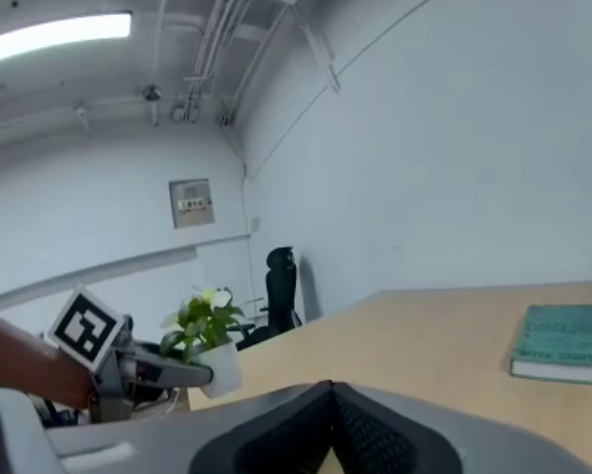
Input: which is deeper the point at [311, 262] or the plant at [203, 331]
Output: the point at [311, 262]
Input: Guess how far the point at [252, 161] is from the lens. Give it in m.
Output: 2.53m
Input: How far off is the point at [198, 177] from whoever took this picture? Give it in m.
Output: 2.59m
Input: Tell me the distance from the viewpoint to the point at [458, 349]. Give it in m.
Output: 0.34m
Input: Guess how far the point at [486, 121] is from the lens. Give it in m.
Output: 0.64m
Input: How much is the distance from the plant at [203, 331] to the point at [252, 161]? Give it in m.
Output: 2.49m
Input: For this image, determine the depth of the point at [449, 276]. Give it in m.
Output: 0.84m
